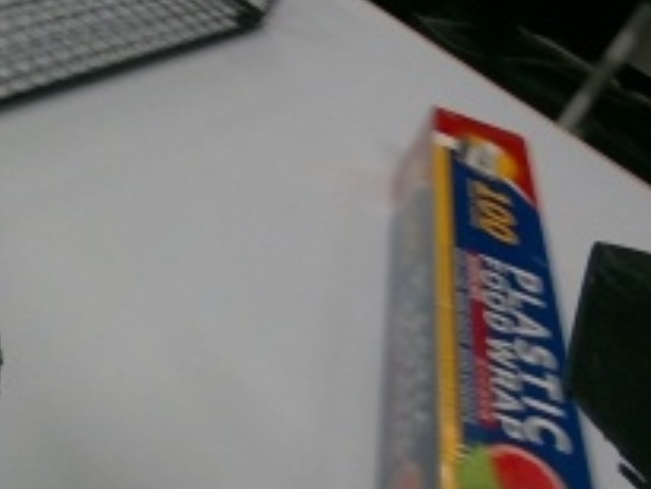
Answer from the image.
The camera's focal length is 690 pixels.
Operator: Say whether the plastic food wrap box seen at (477, 420) is located less than 150 millimeters from the camera that shot this.
Robot: No.
Operator: Pixel (144, 96) and the plastic food wrap box seen at (477, 420): distance? Tell me briefly.
Robot: About 257 millimeters.
Operator: Distance of pixel (201, 188) from camera < 440 millimeters?
Robot: Yes.
Operator: Is pixel (646, 281) farther from the camera than pixel (220, 179), or is it the other way around? Tell me briefly.
Robot: The farther one is pixel (220, 179).
